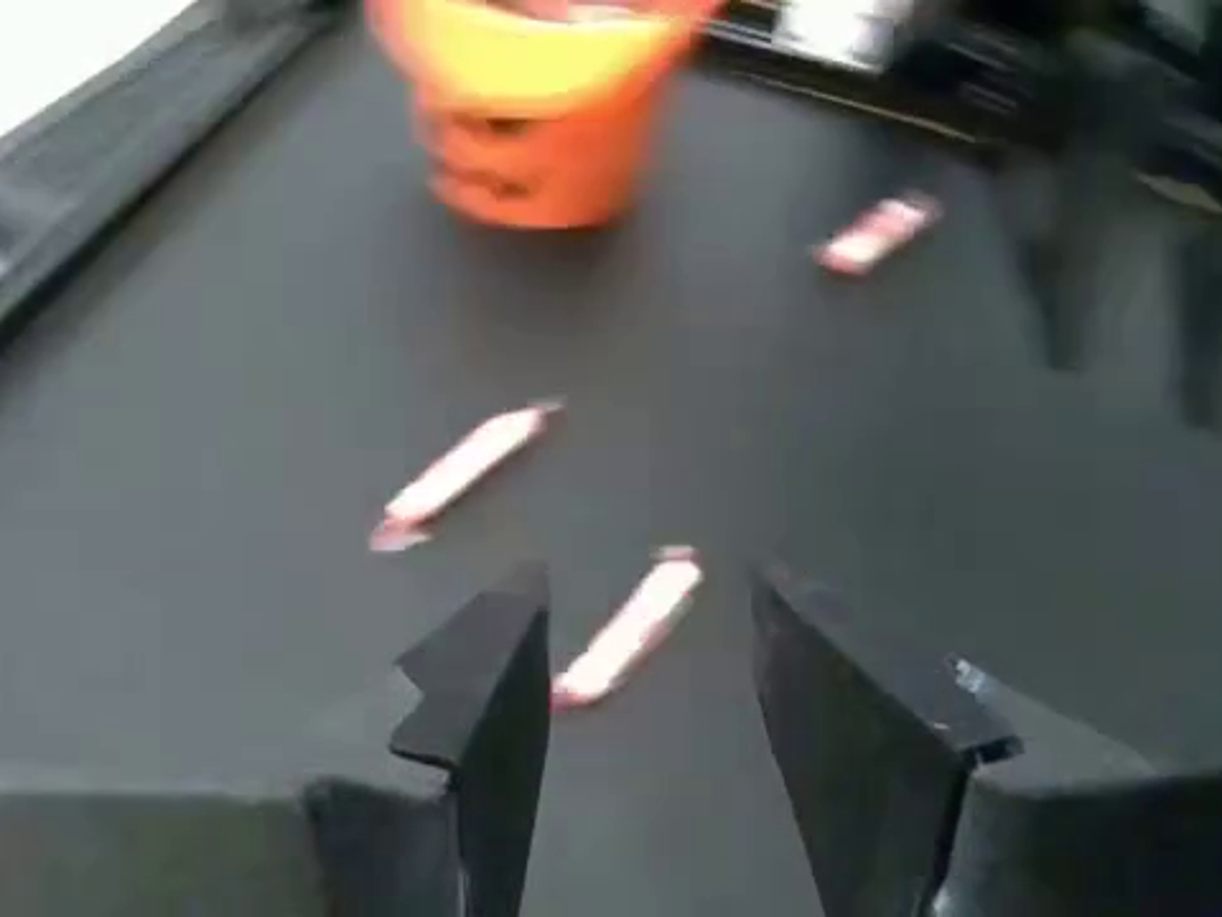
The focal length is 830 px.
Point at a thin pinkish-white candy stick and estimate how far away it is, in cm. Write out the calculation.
Location: (507, 431)
Edges: (376, 549), (531, 405)
Apparent size = sqrt((531 - 376)**2 + (549 - 405)**2) = 212 px
Actual size ~ 8.8 cm
Distance from the camera = focal length * actual size / apparent size = 830 * 8.8 / 212 = 34.5 cm
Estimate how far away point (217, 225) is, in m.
0.408
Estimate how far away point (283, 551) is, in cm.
31.3
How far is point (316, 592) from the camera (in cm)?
30.5
